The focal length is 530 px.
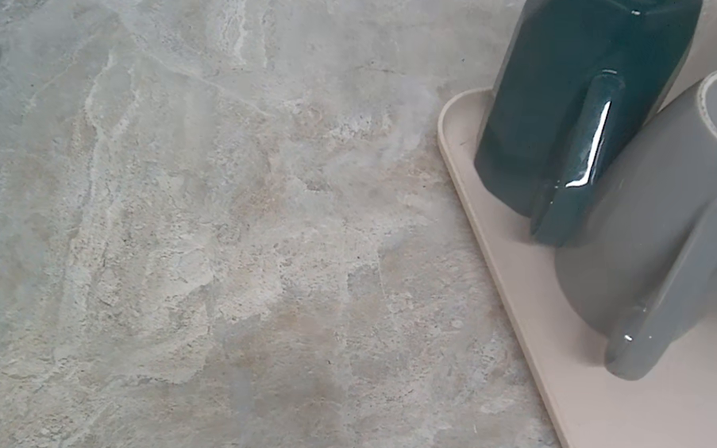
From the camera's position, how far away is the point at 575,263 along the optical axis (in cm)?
27.0

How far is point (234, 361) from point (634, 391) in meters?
0.197

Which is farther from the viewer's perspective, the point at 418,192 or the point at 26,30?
the point at 26,30

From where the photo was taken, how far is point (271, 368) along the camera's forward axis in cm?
25.0

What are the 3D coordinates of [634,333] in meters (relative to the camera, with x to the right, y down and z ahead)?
(0.126, 0.047, 0.231)

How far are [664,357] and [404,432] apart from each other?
14.1cm

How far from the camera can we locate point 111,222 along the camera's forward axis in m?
0.295

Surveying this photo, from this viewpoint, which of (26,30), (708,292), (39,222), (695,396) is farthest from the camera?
(26,30)

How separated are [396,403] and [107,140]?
8.69 inches

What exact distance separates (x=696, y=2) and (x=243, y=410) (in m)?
0.260

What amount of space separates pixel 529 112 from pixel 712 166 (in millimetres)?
92

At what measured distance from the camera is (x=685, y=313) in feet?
0.742

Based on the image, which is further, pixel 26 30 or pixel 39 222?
pixel 26 30

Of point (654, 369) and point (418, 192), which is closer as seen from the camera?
point (654, 369)

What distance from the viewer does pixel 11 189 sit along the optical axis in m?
0.304

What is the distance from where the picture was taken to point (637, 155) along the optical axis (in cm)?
23.7

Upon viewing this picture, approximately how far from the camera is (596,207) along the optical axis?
0.255 meters

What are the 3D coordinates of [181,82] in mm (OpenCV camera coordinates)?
(-109, -78, 359)

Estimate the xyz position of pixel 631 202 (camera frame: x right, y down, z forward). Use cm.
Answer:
(12.1, -0.7, 23.6)

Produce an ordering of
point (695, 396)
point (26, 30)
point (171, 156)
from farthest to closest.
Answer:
point (26, 30) > point (171, 156) > point (695, 396)

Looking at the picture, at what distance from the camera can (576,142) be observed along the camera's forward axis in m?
0.256

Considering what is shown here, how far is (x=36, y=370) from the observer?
0.805 ft

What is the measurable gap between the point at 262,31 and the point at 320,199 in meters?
0.139
